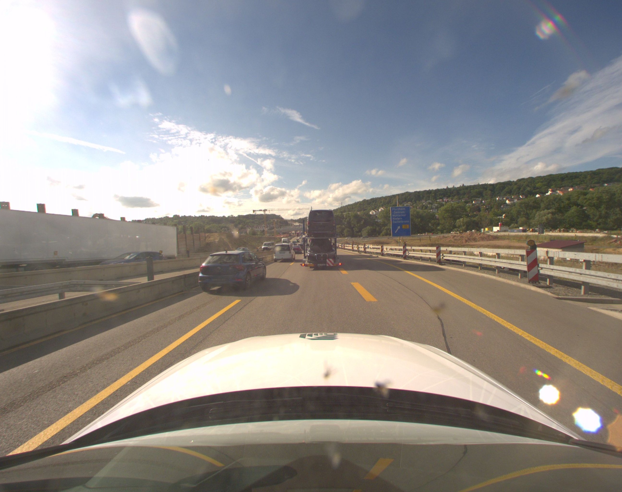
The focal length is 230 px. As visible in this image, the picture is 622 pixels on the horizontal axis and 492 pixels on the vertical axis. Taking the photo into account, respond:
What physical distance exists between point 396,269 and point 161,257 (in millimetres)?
16212

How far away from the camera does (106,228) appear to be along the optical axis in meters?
18.2

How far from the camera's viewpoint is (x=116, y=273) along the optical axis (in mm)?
13186

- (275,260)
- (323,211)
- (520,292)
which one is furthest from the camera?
(275,260)

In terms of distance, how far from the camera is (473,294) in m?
6.78

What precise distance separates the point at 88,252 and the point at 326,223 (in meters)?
17.4

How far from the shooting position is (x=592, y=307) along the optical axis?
16.8ft

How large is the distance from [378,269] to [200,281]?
9471 millimetres

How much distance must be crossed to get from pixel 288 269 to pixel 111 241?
48.7ft

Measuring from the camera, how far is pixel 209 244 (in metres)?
55.6

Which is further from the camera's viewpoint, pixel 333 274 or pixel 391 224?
pixel 391 224

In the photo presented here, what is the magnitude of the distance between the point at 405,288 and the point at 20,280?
14948mm

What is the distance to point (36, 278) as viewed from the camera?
9826 millimetres

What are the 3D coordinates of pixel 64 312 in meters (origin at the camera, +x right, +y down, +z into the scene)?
(-5.02, 1.34, 4.66)

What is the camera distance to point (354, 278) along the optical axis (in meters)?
10.6

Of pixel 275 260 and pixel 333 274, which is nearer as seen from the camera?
pixel 333 274

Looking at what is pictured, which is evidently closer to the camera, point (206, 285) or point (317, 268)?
point (206, 285)

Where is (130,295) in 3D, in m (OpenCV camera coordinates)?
(-5.01, 1.35, 6.32)

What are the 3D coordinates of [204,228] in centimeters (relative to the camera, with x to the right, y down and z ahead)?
(-2614, -367, 5484)

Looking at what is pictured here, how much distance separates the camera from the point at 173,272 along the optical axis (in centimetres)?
1617

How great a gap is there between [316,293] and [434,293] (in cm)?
354

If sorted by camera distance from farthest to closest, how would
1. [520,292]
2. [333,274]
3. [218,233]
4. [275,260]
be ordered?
[218,233], [275,260], [333,274], [520,292]

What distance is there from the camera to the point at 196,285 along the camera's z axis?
9.55m
